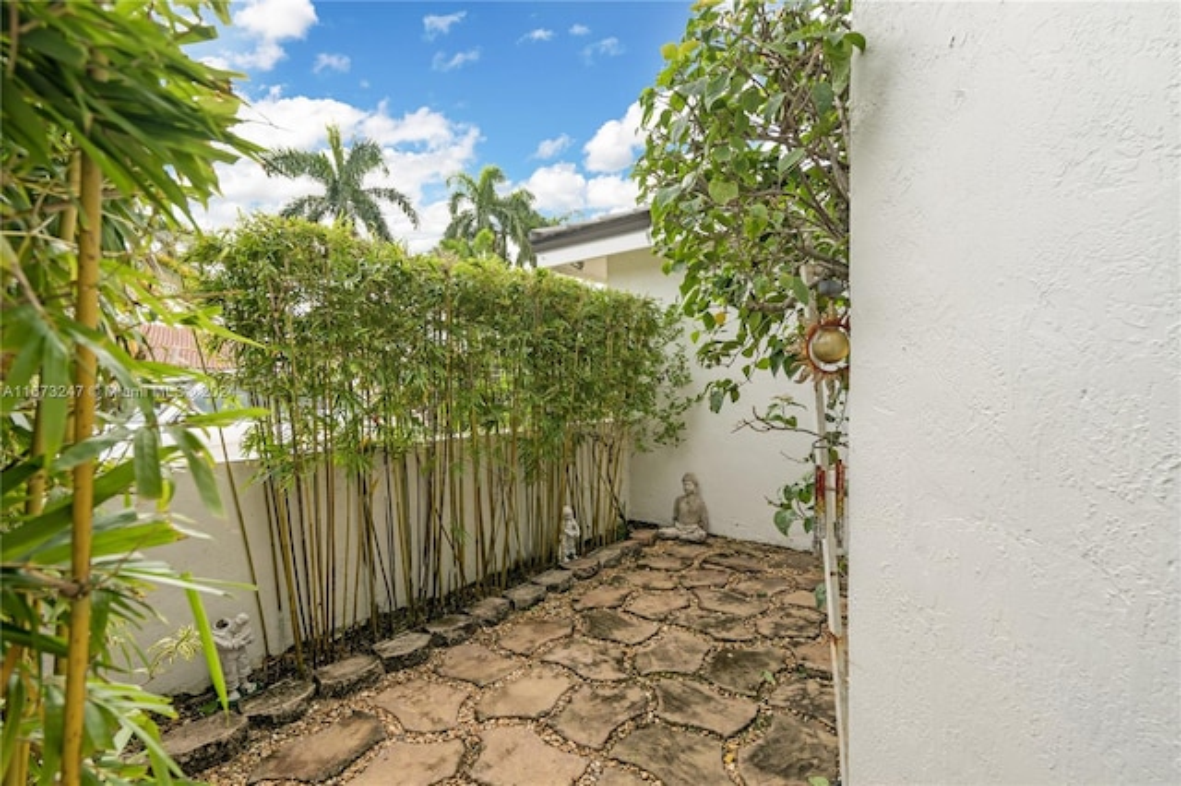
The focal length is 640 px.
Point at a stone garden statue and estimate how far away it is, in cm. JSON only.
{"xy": [235, 654], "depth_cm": 266.3}
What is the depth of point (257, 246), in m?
2.672
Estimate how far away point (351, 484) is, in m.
3.183
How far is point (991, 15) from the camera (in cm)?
140.6
